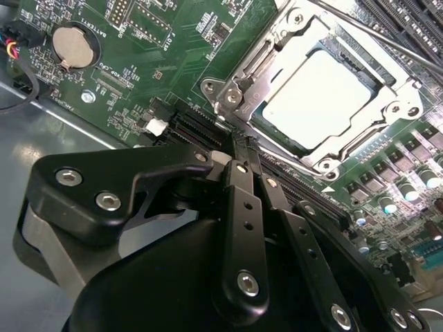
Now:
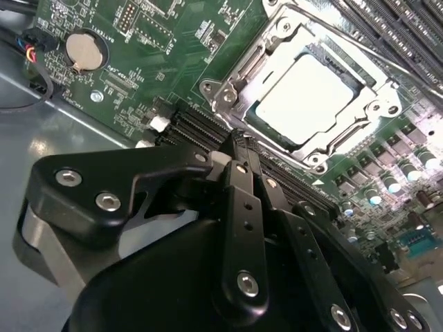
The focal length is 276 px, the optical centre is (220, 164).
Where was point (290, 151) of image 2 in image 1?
[299, 157]
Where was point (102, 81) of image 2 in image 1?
[93, 80]
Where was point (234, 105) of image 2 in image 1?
[239, 106]
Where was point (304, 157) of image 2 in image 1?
[315, 163]
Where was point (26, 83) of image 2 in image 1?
[10, 82]
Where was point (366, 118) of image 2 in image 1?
[384, 121]
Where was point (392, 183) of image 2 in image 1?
[409, 191]
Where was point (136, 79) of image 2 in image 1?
[130, 77]
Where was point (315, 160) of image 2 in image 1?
[326, 166]
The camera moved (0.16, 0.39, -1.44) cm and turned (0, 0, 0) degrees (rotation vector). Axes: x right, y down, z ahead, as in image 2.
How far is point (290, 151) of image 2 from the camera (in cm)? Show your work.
Same point in image 1: (299, 157)
Lens distortion: small
Corrected for the turn = (299, 157) rotated by (0, 0, 0) degrees = (299, 157)
Parallax in x = 299 − 290 = 9 px, too small to triangulate
Depth by eye ≈ 17.6 cm
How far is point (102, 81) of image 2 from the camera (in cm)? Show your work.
Same point in image 1: (93, 80)
Lens distortion: small
Corrected for the turn = (93, 80) rotated by (0, 0, 0) degrees = (93, 80)
Parallax in x = 93 − 102 = -9 px, too small to triangulate
Depth by eye ≈ 16.4 cm
